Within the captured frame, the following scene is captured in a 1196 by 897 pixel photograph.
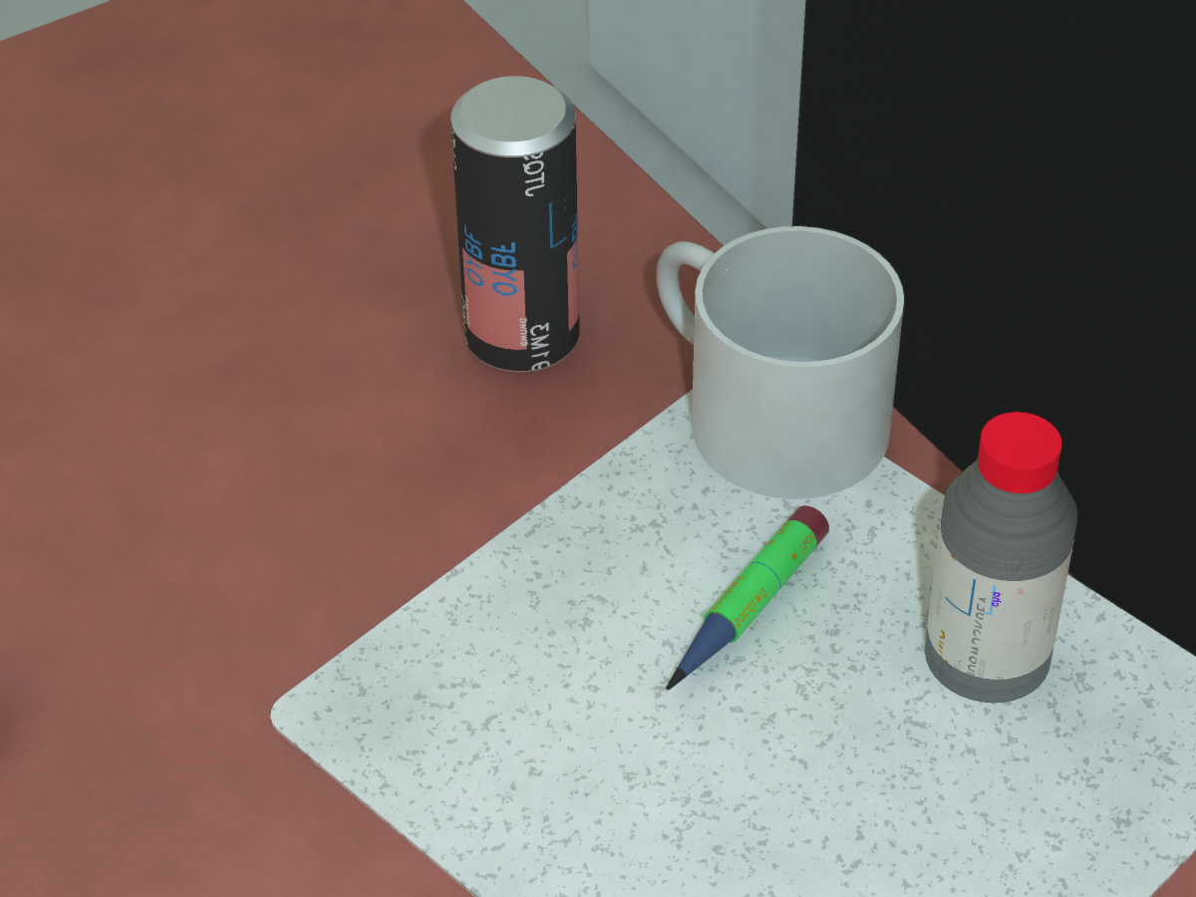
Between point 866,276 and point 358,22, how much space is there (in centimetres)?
37.6

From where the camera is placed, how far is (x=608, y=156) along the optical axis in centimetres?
127.1

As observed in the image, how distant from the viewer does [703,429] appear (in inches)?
43.68

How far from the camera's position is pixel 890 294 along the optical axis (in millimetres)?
1091

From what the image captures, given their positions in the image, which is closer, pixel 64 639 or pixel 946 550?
pixel 946 550

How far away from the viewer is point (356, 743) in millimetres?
1014

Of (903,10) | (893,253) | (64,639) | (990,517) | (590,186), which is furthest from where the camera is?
(893,253)

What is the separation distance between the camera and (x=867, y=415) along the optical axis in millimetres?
1083

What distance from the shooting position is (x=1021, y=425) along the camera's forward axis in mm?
960

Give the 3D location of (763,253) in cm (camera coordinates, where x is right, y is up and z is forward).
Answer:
(7.2, 8.5, 111.3)

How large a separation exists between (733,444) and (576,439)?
7.8 centimetres

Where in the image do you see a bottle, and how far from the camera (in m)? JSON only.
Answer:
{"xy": [1002, 564], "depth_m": 0.966}

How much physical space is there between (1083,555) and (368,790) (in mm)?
807

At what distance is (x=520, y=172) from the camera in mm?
1075

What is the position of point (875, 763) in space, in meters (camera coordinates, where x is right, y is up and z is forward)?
(0.109, -0.124, 1.005)

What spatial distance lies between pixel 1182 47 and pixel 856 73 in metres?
0.330

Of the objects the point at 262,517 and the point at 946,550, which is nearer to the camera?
the point at 946,550

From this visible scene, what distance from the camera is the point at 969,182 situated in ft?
5.329

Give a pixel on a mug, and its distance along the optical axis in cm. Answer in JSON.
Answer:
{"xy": [796, 319], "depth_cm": 114.4}
